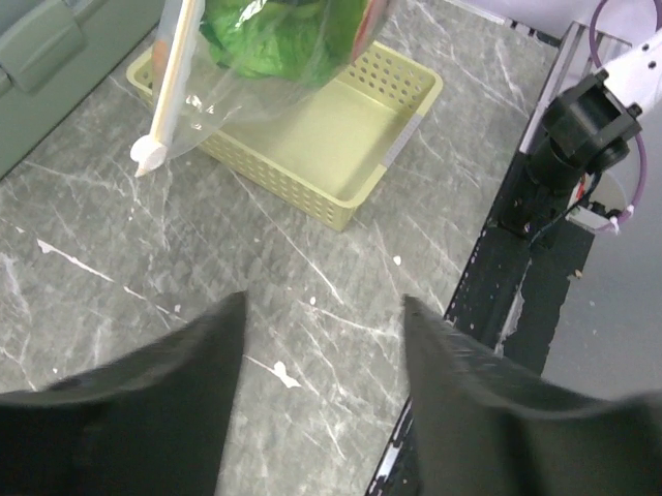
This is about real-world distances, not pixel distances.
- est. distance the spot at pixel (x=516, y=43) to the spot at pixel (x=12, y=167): 69.2 cm
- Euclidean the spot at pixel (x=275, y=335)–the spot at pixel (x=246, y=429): 9.5 cm
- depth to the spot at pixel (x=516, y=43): 65.4 cm
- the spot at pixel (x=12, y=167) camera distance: 52.6 cm
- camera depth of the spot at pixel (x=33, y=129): 51.6 cm
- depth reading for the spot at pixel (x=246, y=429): 43.3 cm
